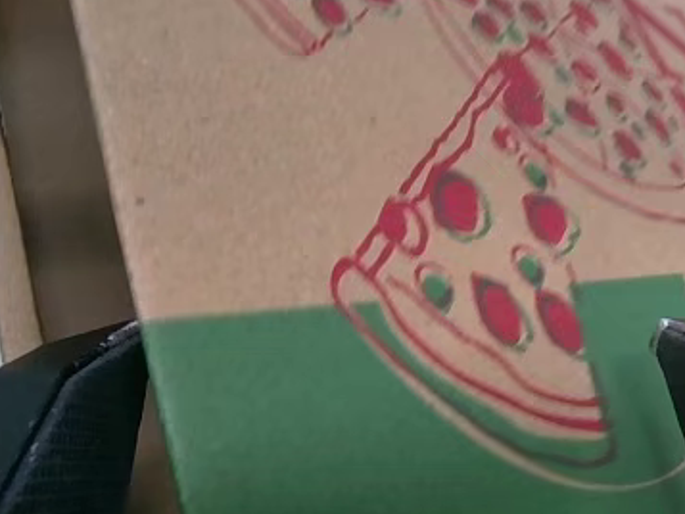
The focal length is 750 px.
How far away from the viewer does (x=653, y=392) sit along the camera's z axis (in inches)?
4.61

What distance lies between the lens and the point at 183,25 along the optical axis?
0.338 feet

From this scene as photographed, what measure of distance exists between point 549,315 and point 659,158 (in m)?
0.07

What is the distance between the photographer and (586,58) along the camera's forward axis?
16.5cm

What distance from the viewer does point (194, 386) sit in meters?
0.08

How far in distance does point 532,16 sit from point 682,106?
0.157 feet

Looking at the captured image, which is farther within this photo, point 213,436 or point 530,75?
point 530,75

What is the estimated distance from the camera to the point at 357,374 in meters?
0.09

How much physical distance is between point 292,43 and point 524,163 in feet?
0.15

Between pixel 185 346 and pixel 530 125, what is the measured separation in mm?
86

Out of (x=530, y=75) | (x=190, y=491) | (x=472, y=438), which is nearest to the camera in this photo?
(x=190, y=491)

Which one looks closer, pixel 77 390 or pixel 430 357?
pixel 77 390

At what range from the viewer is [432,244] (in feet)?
0.36

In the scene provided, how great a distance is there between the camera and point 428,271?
106 mm

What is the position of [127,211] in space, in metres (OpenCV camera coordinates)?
(-0.024, -0.005, 0.083)

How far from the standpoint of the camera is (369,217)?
10.4 cm

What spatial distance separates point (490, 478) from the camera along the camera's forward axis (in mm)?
93

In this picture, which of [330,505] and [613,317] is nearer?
[330,505]

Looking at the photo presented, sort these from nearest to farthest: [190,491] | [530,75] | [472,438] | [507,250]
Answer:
[190,491], [472,438], [507,250], [530,75]

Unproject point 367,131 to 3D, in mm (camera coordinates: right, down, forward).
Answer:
(4, -19, 113)

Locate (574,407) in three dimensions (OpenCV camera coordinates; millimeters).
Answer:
(33, 22, 107)

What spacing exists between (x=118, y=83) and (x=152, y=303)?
29 millimetres
